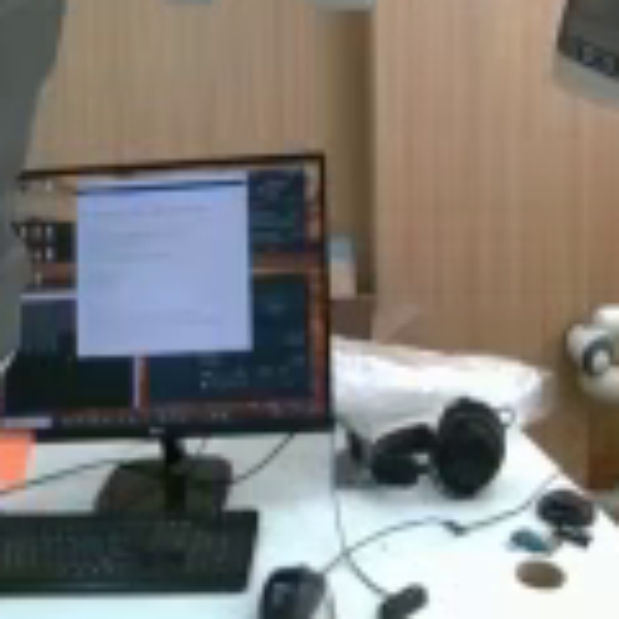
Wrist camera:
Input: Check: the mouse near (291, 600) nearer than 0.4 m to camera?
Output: nope
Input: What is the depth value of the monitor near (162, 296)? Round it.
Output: 1.1 m
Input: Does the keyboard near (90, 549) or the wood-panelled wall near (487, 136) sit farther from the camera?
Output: the wood-panelled wall
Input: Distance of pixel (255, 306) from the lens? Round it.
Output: 1.1 m
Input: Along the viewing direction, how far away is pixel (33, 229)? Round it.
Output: 1.1 m
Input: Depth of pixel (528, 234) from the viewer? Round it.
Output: 2.8 m
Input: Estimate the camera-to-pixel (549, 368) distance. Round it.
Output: 2.9 m
